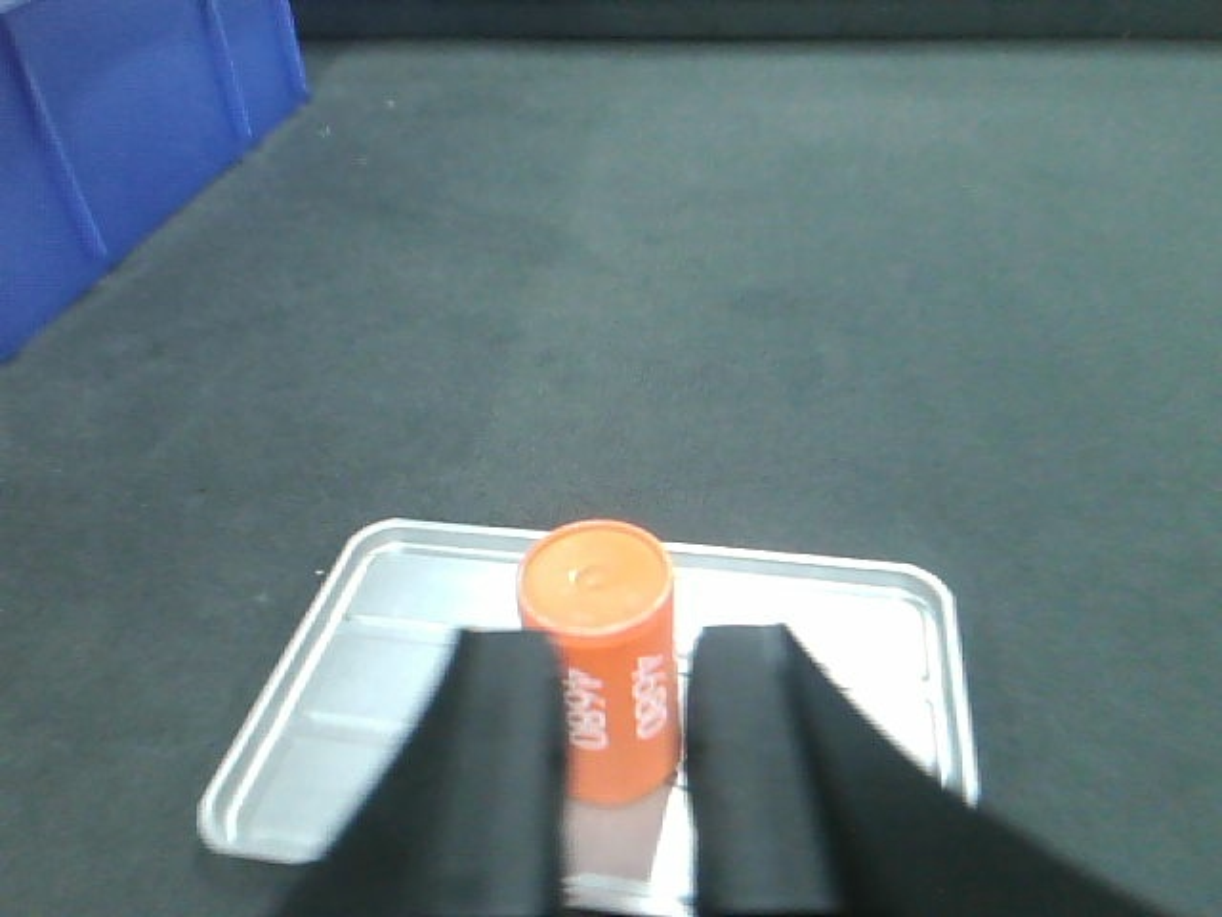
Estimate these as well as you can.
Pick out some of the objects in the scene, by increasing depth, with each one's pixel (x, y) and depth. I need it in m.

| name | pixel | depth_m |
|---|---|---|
| silver metal tray | [359, 669] | 0.341 |
| blue plastic bin | [115, 113] | 0.583 |

